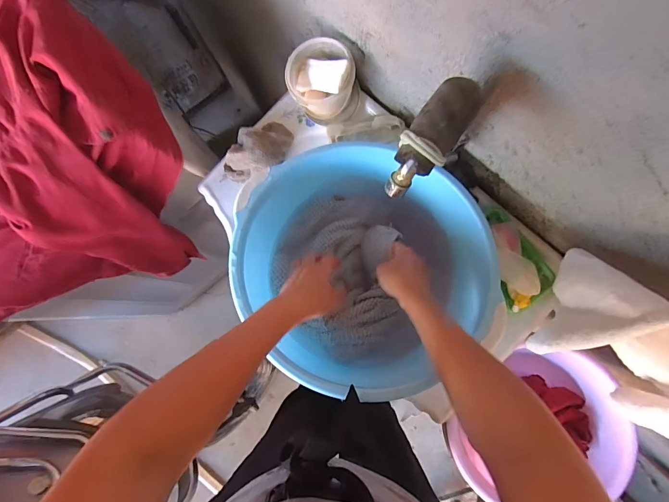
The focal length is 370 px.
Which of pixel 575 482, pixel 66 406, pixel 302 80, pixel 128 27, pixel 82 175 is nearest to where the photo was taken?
pixel 575 482

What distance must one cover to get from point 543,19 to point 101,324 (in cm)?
165.5

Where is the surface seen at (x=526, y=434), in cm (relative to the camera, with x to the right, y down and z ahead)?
(15.9, 15.2, 30.4)

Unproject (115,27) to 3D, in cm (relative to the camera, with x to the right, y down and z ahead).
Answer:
(-69.0, -70.5, 115.8)

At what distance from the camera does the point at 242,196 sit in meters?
0.54

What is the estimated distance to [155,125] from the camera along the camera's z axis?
0.57 meters

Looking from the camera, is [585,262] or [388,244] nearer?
[585,262]

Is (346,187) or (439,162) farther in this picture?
(346,187)

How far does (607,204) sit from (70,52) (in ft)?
2.47

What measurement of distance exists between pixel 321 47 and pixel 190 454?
0.61 metres

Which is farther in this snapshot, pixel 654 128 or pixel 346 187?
pixel 346 187

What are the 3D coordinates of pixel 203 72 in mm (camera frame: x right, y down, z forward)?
(-508, -691, 1424)

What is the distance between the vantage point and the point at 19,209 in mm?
524

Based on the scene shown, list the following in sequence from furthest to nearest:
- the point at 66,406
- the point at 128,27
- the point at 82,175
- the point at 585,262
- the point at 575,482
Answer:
the point at 128,27
the point at 66,406
the point at 82,175
the point at 585,262
the point at 575,482

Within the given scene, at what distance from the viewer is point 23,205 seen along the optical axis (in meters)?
0.53

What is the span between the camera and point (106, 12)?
3.639ft

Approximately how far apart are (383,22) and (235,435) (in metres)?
1.36

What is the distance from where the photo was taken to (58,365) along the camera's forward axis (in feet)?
5.48

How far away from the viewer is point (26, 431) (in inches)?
30.42

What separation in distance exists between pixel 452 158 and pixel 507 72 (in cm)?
19.9

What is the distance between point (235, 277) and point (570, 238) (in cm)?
51.1

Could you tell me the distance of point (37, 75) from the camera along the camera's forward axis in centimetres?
51.3

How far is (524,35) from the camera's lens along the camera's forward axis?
0.37 m
